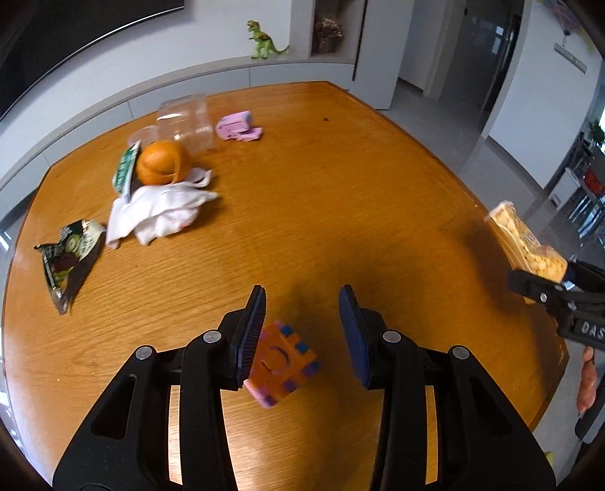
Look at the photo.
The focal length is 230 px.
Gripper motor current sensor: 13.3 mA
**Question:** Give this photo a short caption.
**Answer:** Robot gripper over a cluttered wooden table

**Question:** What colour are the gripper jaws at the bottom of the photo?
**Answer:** The gripper jaws are black.

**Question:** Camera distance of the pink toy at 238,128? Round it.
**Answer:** approx. 11 in

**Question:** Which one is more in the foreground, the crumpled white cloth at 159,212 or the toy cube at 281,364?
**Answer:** the toy cube

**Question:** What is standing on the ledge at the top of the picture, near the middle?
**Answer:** It is a toy dinosaur.

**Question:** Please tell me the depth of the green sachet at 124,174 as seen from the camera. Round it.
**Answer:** approx. 7 in

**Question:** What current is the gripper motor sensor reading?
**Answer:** 13.3 mA

